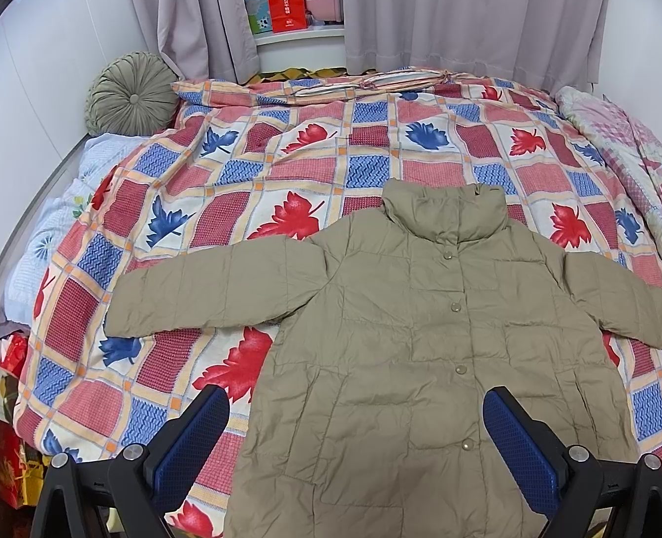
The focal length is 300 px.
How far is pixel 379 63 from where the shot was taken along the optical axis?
0.908 metres

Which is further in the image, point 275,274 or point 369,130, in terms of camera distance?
point 369,130

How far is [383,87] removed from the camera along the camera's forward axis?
2.608ft

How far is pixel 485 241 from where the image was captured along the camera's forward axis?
1.581 ft

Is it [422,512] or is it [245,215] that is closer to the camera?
[422,512]

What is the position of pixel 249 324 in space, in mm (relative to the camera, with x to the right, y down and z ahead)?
(-120, 79, 432)

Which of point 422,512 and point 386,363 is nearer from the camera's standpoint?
point 422,512

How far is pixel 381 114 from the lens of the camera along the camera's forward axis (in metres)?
0.745

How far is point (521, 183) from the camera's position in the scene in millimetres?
587

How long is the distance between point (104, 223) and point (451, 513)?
81.7 cm

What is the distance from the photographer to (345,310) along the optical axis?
0.434m

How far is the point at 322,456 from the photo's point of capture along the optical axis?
0.310 meters

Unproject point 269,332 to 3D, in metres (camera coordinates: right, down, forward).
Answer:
(-0.094, 0.094, 0.446)

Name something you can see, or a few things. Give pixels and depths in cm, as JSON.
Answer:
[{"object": "patterned quilt", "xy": [262, 160], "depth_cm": 67.1}]

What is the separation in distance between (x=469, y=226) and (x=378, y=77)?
0.606 metres

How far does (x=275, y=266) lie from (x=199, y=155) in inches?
18.13

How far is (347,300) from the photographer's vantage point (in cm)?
44.4

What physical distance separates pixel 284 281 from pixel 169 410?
0.897 feet
